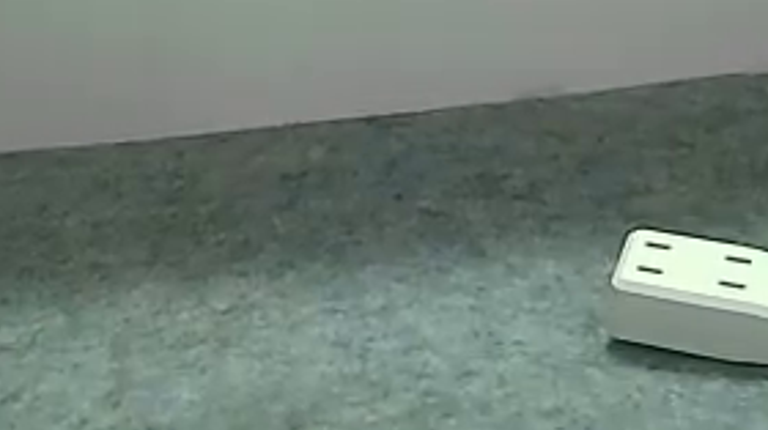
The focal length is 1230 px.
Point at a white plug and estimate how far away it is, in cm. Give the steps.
Location: (681, 294)
Edge pixels: (708, 357), (731, 244)
Span in the image = √((731 − 708)² + (357 − 244)²) = 115 px
Real span ≈ 3.2 cm
Depth = focal length × real span ÷ span in the image = 1230 × 3.2 ÷ 115 = 34.2 cm
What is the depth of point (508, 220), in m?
0.402
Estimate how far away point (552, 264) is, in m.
0.379
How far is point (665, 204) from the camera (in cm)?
39.7
